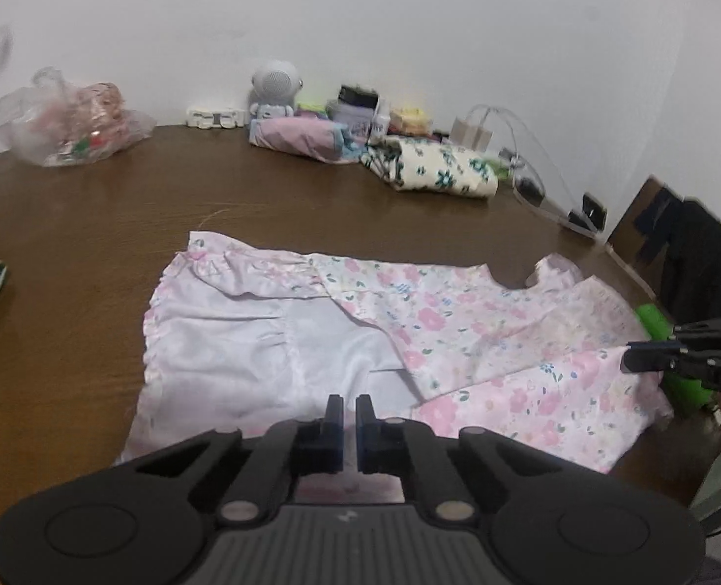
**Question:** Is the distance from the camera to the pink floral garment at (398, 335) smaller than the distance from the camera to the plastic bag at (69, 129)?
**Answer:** yes

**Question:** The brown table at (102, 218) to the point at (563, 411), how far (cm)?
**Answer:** Best guess: 44.2 centimetres.

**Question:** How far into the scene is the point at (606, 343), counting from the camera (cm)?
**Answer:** 31.3 centimetres from the camera.

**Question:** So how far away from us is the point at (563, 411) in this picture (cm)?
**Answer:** Roughly 22.6 centimetres.

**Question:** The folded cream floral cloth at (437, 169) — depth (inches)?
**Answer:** Around 19.0 inches.

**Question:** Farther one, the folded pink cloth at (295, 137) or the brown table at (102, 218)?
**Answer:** The folded pink cloth lies farther out.

